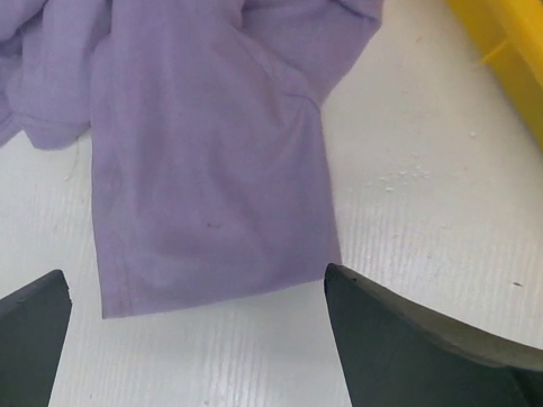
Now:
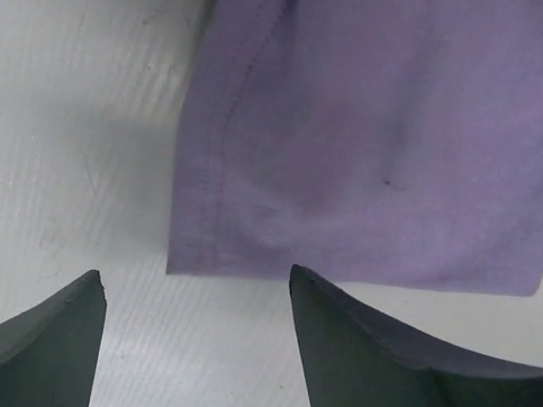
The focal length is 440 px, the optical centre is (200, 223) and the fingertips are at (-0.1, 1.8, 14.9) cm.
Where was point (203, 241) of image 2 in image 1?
[121, 292]
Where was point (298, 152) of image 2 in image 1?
[152, 219]
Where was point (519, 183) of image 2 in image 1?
[288, 205]
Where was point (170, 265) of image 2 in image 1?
[104, 312]
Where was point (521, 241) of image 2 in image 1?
[307, 240]
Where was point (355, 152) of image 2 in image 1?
[182, 211]
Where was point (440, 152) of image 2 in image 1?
[230, 198]
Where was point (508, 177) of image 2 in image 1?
[280, 203]
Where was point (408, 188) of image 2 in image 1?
[222, 225]
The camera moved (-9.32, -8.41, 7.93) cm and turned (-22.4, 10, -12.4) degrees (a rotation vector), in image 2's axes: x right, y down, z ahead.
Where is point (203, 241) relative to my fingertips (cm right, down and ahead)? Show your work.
Match in image 1: (121, 292)
Lens distortion: small
Corrected for the turn = (121, 292) rotated by (22.4, -10, 12.4) degrees = (40, 88)
Disparity in x = 40 - 203 = -163 px
Pixels from centre = 40 - 200 = -160 px
Depth = (focal length * move right - pixels from centre * move ahead) / disparity = (440 * (-9.32) - (-160) * 7.93) / (-163) = (-4100.8 - (-1268.8)) / (-163) = -2832 / (-163) = 17.4 cm
Right of the camera = (x - centre x) * depth / focal length = (203 - 200) * 17.4 / 440 = 0.1 cm
Down from the camera = (y - centre y) * depth / focal length = (241 - 223) * 17.4 / 440 = 0.7 cm
From the fingertips = (right, down, depth) - fingertips = (0.1, 0.7, 17.4) - (-0.1, 1.8, 14.9) = (0.2, -1.1, 2.5) cm
Would closing now pinch that exact spot? no
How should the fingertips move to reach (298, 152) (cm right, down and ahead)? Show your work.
Match in image 1: (152, 219)
Lens distortion: small
Corrected for the turn = (152, 219) rotated by (22.4, -10, 12.4) degrees = (86, 13)
Disparity in x = 86 - 298 = -212 px
Pixels from centre = 86 - 200 = -114 px
Depth = (focal length * move right - pixels from centre * move ahead) / disparity = (440 * (-9.32) - (-114) * 7.93) / (-212) = (-4100.8 - (-904.02)) / (-212) = -3196.78 / (-212) = 15.1 cm
Right of the camera = (x - centre x) * depth / focal length = (298 - 200) * 15.1 / 440 = 3.4 cm
Down from the camera = (y - centre y) * depth / focal length = (152 - 223) * 15.1 / 440 = -2.4 cm
From the fingertips = (right, down, depth) - fingertips = (3.4, -2.4, 15.1) - (-0.1, 1.8, 14.9) = (3.5, -4.2, 0.2) cm
Would closing now pinch that exact spot? no
